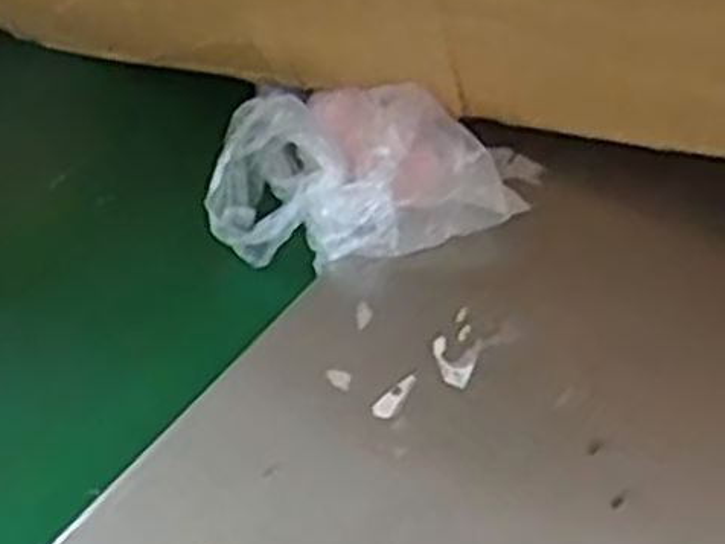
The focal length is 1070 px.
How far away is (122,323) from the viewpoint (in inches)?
18.44

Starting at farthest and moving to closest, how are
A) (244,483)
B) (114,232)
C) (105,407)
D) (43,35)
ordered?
(43,35) → (114,232) → (105,407) → (244,483)

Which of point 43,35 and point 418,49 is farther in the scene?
point 43,35

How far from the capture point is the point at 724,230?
1.674ft

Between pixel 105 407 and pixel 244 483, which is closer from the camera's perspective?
pixel 244 483

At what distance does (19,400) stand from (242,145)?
0.150 metres

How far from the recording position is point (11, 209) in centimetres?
49.5

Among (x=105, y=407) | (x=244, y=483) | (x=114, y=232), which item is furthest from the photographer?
(x=114, y=232)

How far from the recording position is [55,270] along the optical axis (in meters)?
0.480

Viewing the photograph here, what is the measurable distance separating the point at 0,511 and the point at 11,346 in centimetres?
8.7

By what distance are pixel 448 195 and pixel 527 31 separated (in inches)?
3.05

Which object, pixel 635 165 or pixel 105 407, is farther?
pixel 635 165

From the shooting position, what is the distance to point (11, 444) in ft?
1.373

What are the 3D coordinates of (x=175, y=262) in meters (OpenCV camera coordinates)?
(-0.086, -0.004, 0.486)

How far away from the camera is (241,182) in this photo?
48.5 cm

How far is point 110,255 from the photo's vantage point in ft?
1.598

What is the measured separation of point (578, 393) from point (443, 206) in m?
0.098

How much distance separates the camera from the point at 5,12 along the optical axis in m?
0.541

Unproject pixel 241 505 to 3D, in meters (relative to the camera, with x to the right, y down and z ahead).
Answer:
(-0.044, 0.084, 0.382)

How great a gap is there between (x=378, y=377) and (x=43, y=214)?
184 mm

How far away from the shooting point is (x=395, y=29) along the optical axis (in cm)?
45.3

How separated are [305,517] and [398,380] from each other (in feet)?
0.239

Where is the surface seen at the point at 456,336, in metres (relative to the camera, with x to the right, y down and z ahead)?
(0.038, 0.026, 0.443)
